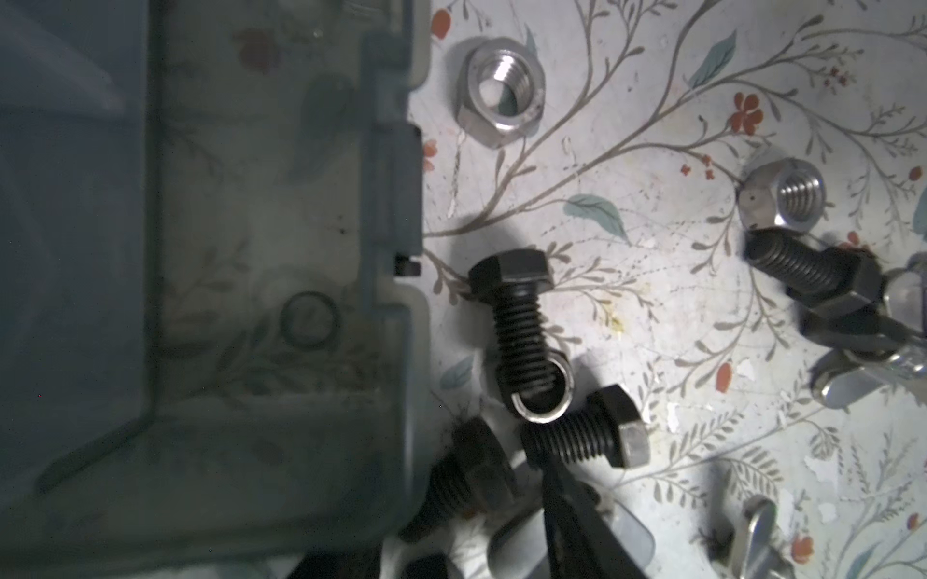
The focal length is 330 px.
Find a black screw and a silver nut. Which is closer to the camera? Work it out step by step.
Black screw: pixel (806, 268), depth ≈ 11.4 cm
Silver nut: pixel (500, 59), depth ≈ 9.2 cm
Comparison: 9.2 < 11.4
Closer to the camera: silver nut
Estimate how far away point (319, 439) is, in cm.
9.4
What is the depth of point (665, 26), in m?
0.116
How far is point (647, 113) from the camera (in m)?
0.115
